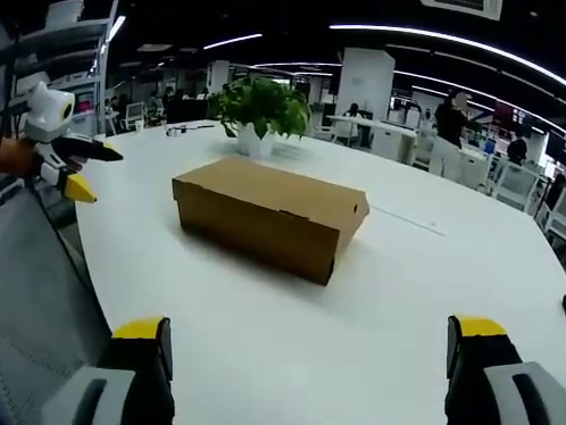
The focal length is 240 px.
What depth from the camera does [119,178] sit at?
2.045 feet

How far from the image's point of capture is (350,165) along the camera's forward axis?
87.8 cm

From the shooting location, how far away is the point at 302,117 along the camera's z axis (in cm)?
81.5

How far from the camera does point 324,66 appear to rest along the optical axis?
5.16 m

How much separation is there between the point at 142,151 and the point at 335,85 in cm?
558.6

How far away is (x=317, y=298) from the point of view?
0.970 feet

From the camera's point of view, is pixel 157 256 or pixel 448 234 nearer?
pixel 157 256

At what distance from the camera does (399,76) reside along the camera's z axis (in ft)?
15.97

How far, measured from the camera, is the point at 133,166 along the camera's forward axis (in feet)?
2.40

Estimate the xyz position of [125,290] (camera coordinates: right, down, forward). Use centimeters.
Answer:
(-22.2, 10.5, 26.8)

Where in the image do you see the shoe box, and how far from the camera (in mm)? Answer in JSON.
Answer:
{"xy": [271, 216], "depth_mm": 310}

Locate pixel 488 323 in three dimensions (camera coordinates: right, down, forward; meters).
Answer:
(0.089, 0.050, 0.068)

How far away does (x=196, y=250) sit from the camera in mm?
366

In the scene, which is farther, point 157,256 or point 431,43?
point 431,43

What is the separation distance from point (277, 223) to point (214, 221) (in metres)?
0.12

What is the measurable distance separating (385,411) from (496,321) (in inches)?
9.55

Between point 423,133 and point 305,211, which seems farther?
point 423,133

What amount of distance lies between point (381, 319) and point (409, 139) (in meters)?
3.36
